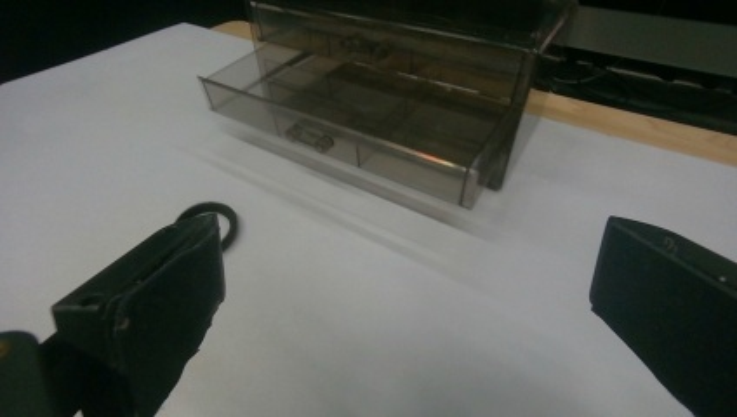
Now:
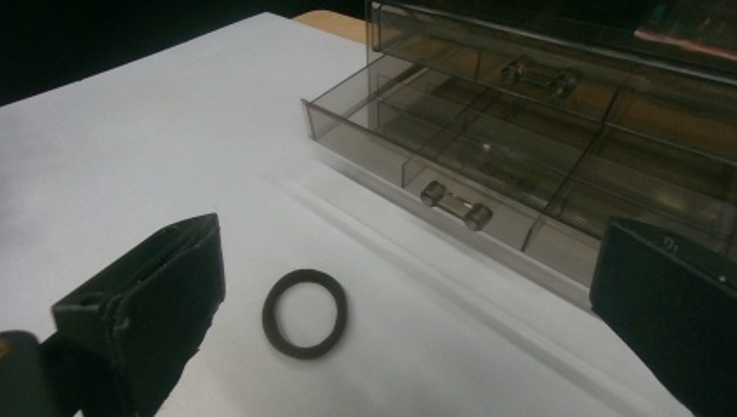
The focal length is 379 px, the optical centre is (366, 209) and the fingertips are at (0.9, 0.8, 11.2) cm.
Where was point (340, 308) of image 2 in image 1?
[232, 224]
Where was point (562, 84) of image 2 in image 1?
[378, 49]
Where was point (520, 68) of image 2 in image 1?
[355, 43]
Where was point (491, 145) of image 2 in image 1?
[349, 104]
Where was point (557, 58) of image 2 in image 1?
[376, 33]
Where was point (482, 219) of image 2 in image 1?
[326, 145]
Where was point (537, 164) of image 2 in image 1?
[381, 114]
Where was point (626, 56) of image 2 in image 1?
[412, 27]
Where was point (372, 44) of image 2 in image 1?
[256, 35]
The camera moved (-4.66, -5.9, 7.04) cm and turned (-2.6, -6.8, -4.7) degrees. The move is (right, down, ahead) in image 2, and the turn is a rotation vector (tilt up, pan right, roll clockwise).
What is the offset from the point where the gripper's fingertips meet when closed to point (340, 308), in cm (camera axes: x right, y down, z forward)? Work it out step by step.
Match in image 1: (232, 224)
Lens distortion: small
With the camera's turn undone = (232, 224) rotated by (2.6, 6.8, 4.7) degrees = (281, 198)
Parallax in y = 198 − 308 = -110 px
Pixels from centre = 198 − 209 = -11 px
Depth = (focal length × move down − pixels from centre × move ahead) ÷ parallax = (379 × (-5.9) − (-11) × 7.04) ÷ (-110) = (-2236.1 − (-77.44)) ÷ (-110) = -2158.66 ÷ (-110) = 19.6 cm
Right of the camera = (x − centre x) × depth ÷ focal length = (340 − 366) × 19.6 ÷ 379 = -1.3 cm
Down from the camera = (y − centre y) × depth ÷ focal length = (308 − 209) × 19.6 ÷ 379 = 5.1 cm
From the fingertips = (right, down, depth) − fingertips = (-1.3, 5.1, 19.6) − (0.9, 0.8, 11.2) = (-2.2, 4.3, 8.4) cm
Is that point where the fingertips would close? no
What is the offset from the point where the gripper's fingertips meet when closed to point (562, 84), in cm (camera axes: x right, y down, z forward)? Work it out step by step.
Match in image 1: (378, 49)
Lens distortion: small
With the camera's turn undone = (378, 49) rotated by (2.6, 6.8, 4.7) degrees = (438, 30)
Parallax in x = 438 − 562 = -124 px
Pixels from centre = 438 − 366 = 72 px
Depth = (focal length × move right − pixels from centre × move ahead) ÷ parallax = (379 × (-4.66) − 72 × 7.04) ÷ (-124) = (-1766.14 − 506.88) ÷ (-124) = -2273.02 ÷ (-124) = 18.3 cm
Right of the camera ≈ 9.5 cm
Down from the camera ≈ -6.2 cm
From the fingertips = (right, down, depth) − fingertips = (9.5, -6.2, 18.3) − (0.9, 0.8, 11.2) = (8.6, -7.0, 7.1) cm
Is that point where the fingertips would close? no
